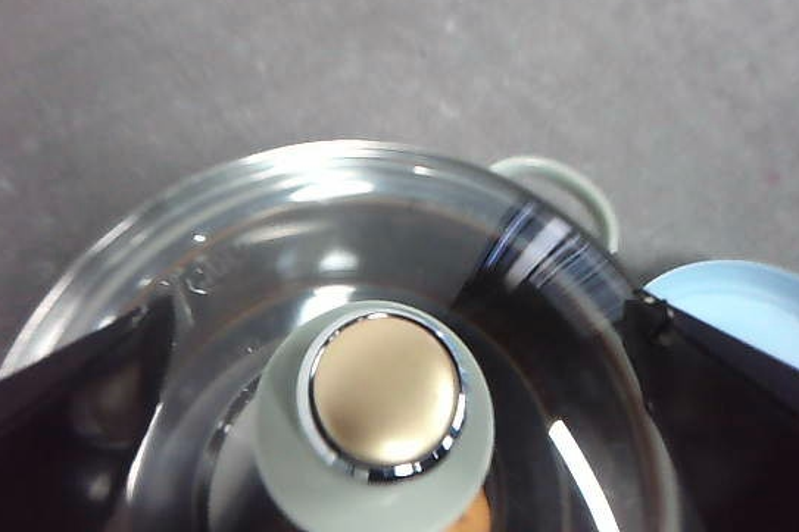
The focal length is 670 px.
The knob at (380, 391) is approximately 39 millimeters in width.
